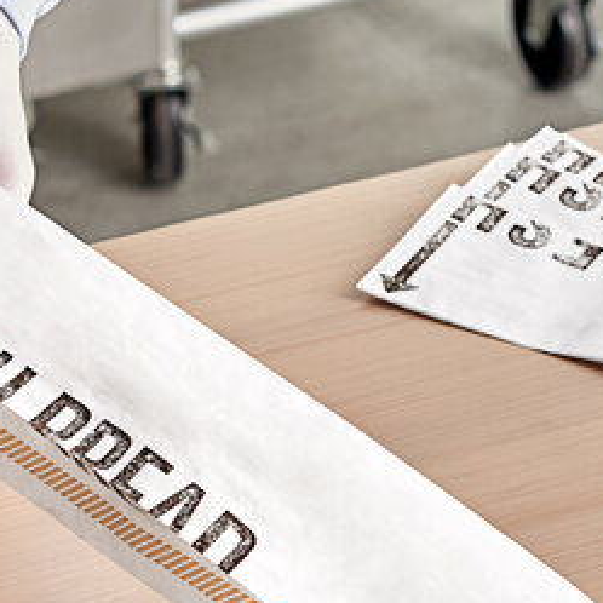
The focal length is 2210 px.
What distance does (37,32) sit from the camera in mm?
3033

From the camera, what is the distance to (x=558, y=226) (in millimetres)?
1348

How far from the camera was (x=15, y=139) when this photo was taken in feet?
4.19

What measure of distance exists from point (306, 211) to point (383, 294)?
113 millimetres

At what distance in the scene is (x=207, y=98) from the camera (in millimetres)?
3423

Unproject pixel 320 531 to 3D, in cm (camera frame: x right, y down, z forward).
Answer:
(1, 11, 102)

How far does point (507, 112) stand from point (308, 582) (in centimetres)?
239

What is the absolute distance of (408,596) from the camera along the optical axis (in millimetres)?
1007

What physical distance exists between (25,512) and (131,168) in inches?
83.4

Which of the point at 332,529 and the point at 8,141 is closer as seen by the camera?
the point at 332,529

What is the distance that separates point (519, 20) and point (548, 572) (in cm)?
245

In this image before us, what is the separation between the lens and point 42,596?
43.3 inches

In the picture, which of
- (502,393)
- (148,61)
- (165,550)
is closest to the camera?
(165,550)

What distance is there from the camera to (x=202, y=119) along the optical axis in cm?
338

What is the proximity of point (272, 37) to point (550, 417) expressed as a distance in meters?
2.46

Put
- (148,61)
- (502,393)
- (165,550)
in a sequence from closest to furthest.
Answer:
1. (165,550)
2. (502,393)
3. (148,61)

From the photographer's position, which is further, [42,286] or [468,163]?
[468,163]

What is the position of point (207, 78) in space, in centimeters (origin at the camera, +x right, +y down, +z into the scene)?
(-15, -35, 347)

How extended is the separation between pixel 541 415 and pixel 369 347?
4.5 inches

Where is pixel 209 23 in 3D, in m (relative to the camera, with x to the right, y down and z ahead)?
(-0.13, -0.40, 3.18)

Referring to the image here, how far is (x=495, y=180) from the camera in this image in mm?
1395

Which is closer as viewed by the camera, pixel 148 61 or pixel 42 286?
pixel 42 286

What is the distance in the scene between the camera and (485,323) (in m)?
1.27
